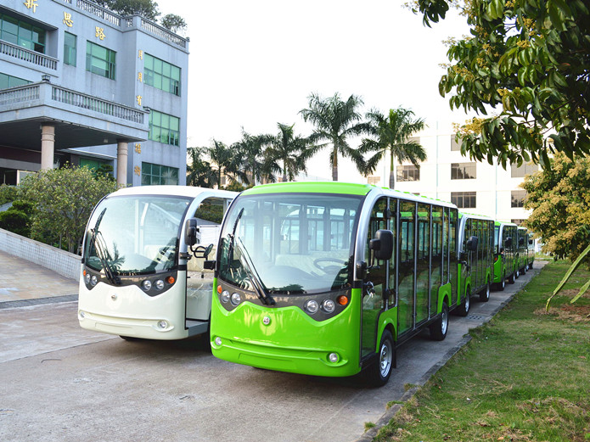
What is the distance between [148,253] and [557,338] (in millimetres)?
7282

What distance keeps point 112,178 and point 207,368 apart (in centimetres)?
1533

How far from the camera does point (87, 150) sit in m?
31.8

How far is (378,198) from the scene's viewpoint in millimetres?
6504

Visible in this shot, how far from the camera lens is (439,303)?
9.47m

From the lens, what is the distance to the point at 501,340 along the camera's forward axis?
938 centimetres

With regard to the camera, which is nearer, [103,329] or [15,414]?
[15,414]

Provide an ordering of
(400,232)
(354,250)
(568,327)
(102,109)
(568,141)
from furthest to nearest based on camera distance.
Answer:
(102,109)
(568,327)
(400,232)
(354,250)
(568,141)

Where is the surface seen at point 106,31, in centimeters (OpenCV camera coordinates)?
(-1185, -1191, 3294)

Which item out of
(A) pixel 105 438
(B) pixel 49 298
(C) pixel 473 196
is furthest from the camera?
(C) pixel 473 196

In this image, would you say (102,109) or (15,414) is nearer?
(15,414)

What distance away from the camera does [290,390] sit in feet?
21.2

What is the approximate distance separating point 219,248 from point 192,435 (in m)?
2.38

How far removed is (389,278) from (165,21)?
4849 cm

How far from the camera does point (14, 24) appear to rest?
2784 cm

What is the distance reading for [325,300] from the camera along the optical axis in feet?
19.2

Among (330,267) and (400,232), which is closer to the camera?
(330,267)

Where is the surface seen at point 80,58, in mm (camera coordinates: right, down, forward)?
(-12694, -9583, 30953)

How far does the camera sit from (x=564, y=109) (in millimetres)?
4293

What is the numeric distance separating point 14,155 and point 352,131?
68.8 ft

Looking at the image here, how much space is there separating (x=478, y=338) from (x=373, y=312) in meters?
4.18

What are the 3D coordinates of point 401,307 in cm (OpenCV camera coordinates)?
(152, 123, 743)

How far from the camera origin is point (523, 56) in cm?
372
